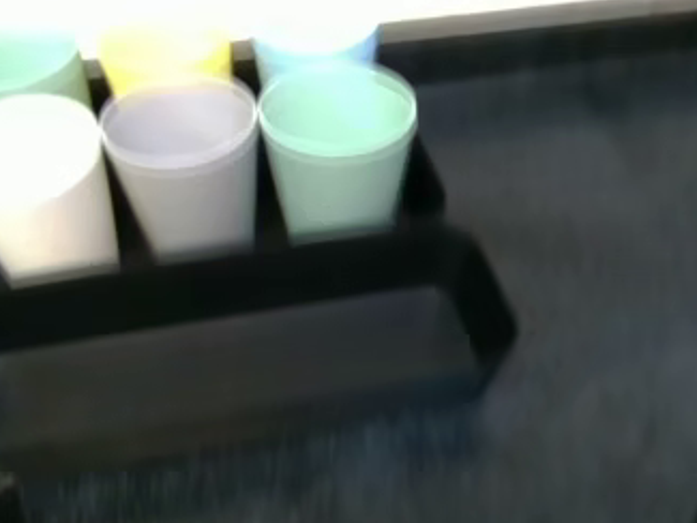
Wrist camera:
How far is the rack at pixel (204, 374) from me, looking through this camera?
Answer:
13.1 in.
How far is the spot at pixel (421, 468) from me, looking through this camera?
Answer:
11.8 in.
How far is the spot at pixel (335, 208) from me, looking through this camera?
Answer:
13.3 in.
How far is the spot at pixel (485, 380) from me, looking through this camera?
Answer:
12.1 in.
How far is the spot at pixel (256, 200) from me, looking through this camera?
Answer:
14.4 in.
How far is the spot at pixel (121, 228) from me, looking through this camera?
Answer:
14.5 in.
